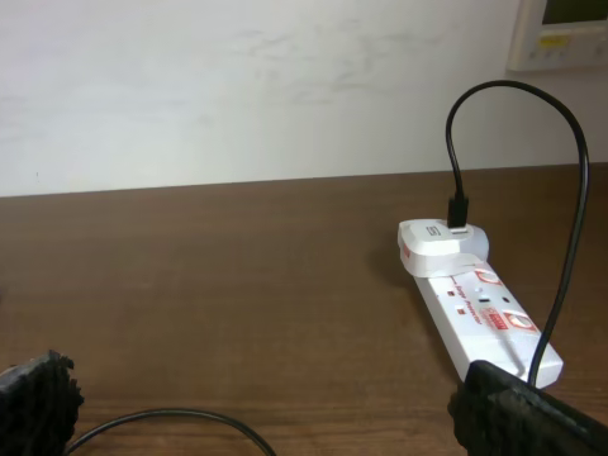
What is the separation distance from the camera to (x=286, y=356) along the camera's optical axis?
325mm

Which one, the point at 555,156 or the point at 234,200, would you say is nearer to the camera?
the point at 234,200

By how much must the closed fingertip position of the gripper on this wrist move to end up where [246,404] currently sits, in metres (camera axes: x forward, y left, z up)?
(0.192, 0.032, -0.090)

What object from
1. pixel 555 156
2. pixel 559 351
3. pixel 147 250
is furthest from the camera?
pixel 555 156

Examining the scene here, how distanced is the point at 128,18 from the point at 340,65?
11.07 inches

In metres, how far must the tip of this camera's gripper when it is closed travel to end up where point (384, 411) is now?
0.22

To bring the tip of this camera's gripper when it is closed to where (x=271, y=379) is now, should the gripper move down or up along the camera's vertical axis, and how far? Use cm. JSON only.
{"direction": "down", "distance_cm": 7.9}

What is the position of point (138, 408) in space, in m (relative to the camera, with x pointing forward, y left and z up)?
(0.282, 0.118, -0.129)

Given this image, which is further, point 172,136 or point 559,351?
point 172,136

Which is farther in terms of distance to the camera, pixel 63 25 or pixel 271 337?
pixel 63 25

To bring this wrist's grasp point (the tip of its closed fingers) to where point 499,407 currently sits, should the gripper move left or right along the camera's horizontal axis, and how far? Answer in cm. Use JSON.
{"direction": "right", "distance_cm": 4.6}

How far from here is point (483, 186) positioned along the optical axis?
59.4cm

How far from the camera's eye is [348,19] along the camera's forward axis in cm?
53.1

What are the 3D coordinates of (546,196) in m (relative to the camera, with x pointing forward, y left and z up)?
(0.562, -0.315, 0.041)

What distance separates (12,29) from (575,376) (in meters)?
0.70

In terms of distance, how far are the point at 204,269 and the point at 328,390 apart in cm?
19.5

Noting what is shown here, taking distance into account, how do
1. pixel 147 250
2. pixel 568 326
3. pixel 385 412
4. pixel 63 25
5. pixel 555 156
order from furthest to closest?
pixel 555 156, pixel 63 25, pixel 147 250, pixel 568 326, pixel 385 412

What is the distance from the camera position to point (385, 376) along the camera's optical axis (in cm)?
30.9

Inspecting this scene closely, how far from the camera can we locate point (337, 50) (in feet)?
1.80

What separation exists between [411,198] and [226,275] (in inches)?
11.11

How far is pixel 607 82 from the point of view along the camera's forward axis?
0.60m

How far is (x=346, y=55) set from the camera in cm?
55.2

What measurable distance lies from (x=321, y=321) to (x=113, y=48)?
1.453 ft

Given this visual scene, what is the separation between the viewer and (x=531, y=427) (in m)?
0.07

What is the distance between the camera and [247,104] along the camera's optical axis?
0.57 metres

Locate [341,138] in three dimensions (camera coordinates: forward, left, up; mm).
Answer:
(610, -53, 131)

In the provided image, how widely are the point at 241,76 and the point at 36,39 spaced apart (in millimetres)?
271
